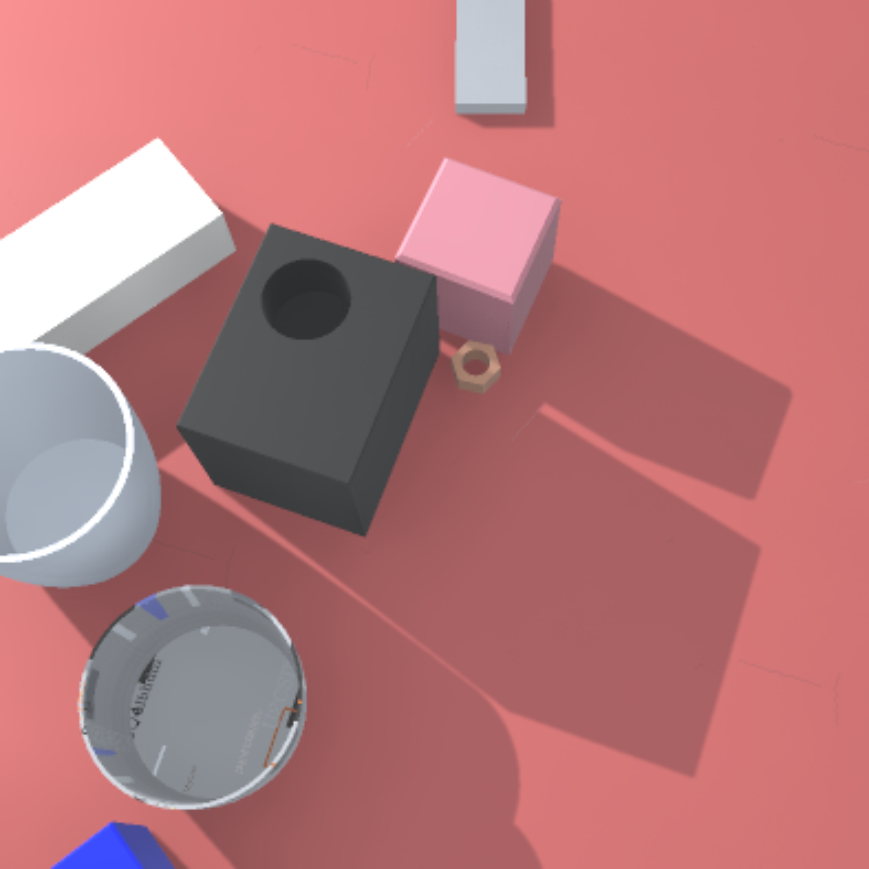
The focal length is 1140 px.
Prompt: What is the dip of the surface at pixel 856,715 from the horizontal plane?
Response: about 0 deg

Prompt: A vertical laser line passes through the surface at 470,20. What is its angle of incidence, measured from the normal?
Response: about 0 deg

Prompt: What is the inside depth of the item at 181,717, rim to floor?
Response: about 2.9 cm

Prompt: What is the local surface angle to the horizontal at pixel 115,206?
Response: about 0 deg

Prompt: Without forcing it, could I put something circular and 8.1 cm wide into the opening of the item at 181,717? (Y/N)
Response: N

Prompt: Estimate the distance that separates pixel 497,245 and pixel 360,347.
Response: about 5.1 cm

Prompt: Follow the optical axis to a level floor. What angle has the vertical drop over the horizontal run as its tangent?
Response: about 69 deg

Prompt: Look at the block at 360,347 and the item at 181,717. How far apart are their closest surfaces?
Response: about 3.2 cm

